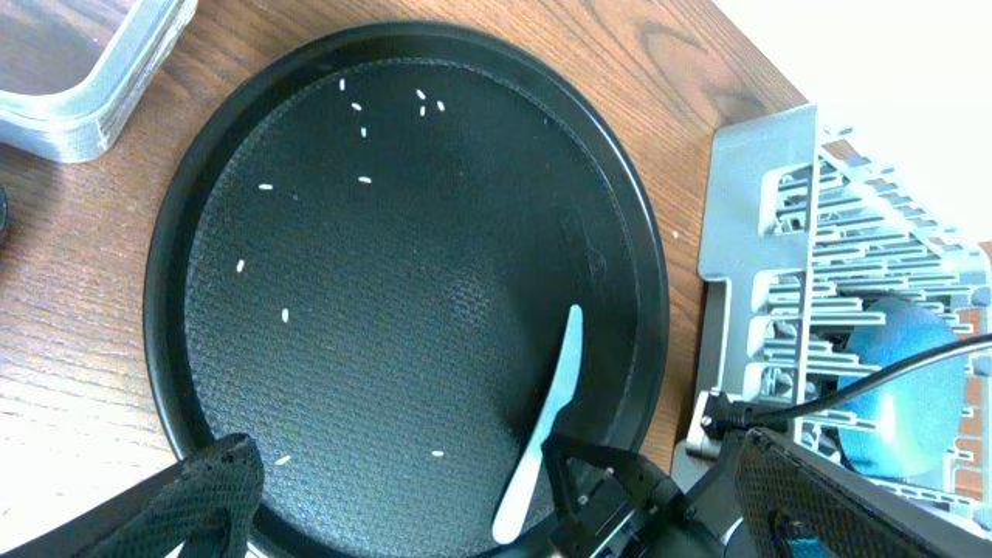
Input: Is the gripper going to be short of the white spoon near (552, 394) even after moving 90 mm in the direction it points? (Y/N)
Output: Y
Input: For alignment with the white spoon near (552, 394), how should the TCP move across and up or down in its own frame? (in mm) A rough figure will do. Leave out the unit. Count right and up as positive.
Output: (39, -166)
